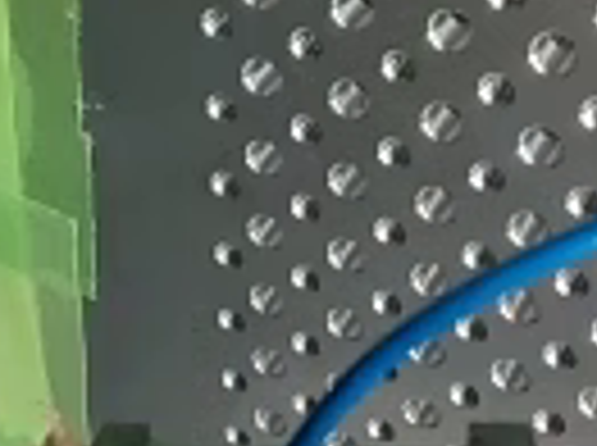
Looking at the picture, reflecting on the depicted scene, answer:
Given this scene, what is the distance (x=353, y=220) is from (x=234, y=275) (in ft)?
0.129

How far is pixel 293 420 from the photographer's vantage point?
13.48 inches

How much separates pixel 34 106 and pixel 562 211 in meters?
0.127

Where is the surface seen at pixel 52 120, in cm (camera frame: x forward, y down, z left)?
(32.1, -2.4, 5.7)

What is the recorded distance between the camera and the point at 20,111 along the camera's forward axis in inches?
12.75

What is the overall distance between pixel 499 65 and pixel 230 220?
81 millimetres

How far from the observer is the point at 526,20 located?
252 mm

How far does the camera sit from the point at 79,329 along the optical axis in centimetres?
36.0

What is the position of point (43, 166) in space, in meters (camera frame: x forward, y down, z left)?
(0.331, -0.014, 0.062)

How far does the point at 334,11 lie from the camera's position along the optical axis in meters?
0.269

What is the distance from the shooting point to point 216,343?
0.339m

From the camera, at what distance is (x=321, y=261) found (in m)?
0.307

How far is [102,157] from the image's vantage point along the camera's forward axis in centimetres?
32.0

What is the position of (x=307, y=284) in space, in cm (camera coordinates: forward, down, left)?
(31.5, 1.4, -0.2)

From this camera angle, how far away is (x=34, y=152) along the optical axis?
0.330 m
